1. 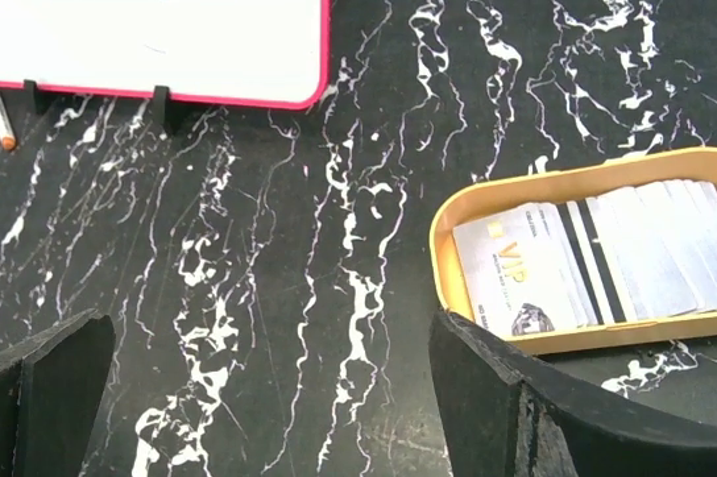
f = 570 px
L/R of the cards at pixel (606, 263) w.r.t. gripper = right
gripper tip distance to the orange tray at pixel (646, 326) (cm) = 24.7
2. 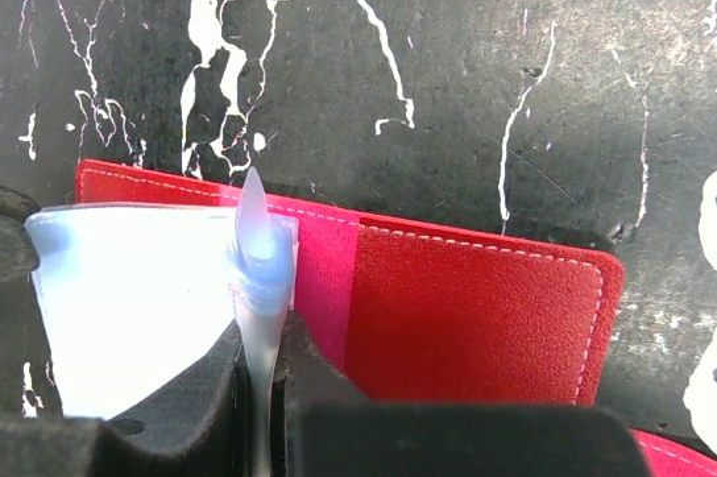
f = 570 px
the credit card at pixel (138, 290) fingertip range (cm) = 3.9
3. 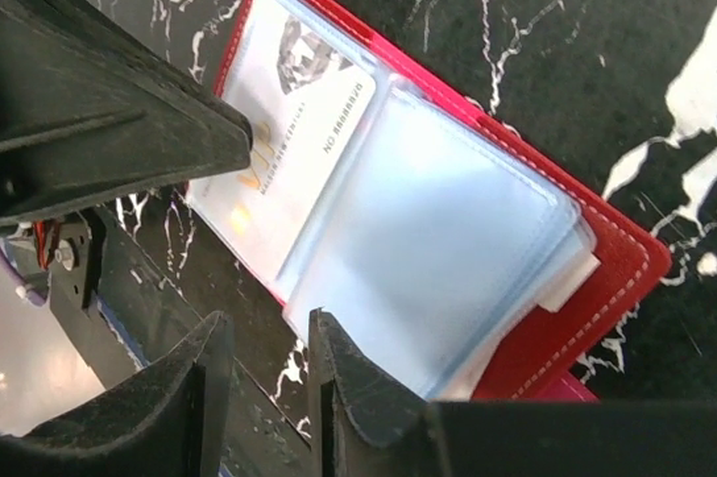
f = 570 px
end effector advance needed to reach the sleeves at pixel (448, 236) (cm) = 2.2
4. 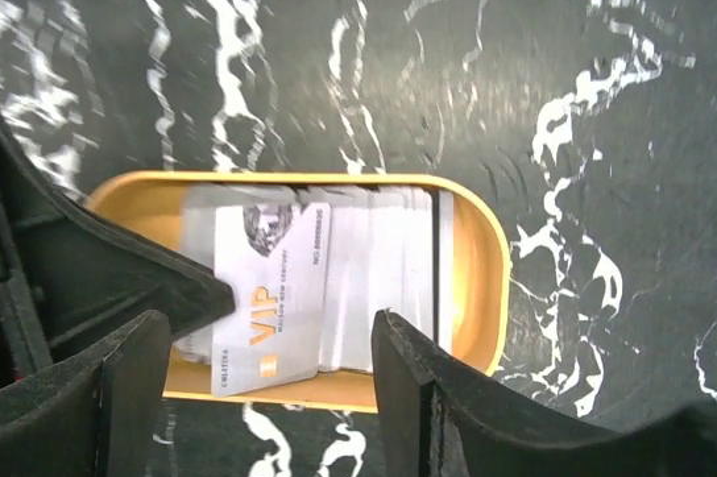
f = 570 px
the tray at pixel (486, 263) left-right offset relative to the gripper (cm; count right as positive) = 9.4
